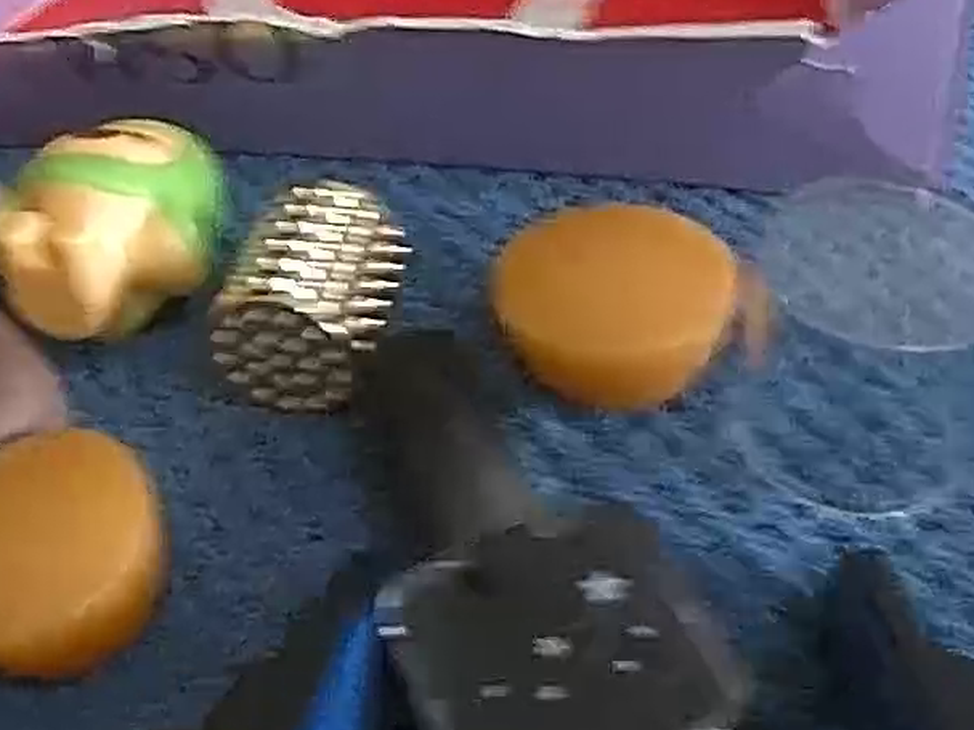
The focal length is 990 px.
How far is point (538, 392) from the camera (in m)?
0.154
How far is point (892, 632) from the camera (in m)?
0.094
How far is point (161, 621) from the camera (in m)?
0.122
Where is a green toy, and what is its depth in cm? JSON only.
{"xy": [111, 230], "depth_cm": 14.7}
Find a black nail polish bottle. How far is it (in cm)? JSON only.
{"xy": [559, 671], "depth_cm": 9.8}
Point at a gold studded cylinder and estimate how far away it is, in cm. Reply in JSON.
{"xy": [302, 318], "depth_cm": 14.0}
